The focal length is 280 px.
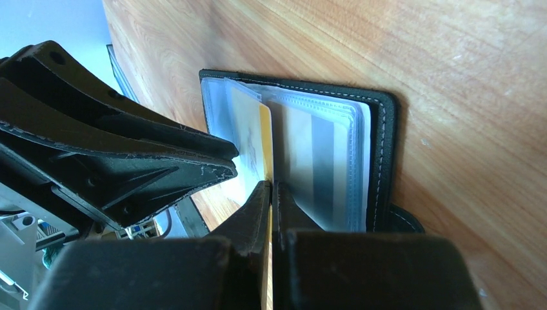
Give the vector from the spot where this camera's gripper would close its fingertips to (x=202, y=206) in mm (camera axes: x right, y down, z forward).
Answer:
(-79, 49, 196)

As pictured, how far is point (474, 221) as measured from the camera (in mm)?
79

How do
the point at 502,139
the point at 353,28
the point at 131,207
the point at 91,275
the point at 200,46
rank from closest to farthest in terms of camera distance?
1. the point at 91,275
2. the point at 502,139
3. the point at 353,28
4. the point at 131,207
5. the point at 200,46

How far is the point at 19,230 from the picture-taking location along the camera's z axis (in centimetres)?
85.6

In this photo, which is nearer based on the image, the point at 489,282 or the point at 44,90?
the point at 489,282

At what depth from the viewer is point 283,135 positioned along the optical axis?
0.139 m

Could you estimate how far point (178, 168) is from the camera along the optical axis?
0.532ft

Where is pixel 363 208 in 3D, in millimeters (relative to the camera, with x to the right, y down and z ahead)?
(36, 22, 107)

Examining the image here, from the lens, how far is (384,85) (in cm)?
9.0

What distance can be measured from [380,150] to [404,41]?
0.035m

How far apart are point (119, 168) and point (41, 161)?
1.37 inches

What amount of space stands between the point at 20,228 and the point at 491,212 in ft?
3.887

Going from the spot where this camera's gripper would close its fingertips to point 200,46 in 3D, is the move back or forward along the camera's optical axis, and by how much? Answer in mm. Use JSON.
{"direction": "forward", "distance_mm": 53}

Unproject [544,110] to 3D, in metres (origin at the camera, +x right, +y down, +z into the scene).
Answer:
(0.060, -0.009, 0.060)

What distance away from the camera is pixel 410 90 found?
0.273 feet

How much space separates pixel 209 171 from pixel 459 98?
130 millimetres

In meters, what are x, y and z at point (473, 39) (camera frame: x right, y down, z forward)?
(0.049, -0.028, 0.067)

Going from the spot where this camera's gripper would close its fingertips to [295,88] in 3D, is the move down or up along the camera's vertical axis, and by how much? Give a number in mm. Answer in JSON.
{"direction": "up", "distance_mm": 46}

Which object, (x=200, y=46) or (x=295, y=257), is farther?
(x=200, y=46)

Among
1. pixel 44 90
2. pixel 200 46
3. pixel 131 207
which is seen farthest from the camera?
pixel 200 46

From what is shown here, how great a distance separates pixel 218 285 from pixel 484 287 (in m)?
0.091

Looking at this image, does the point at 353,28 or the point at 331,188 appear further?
the point at 331,188

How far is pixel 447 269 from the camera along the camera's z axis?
0.031m

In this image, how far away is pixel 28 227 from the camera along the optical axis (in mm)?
915

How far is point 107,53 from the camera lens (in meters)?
0.626

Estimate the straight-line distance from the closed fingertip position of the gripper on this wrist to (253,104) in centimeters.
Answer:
4.4

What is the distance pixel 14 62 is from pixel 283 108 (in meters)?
0.134
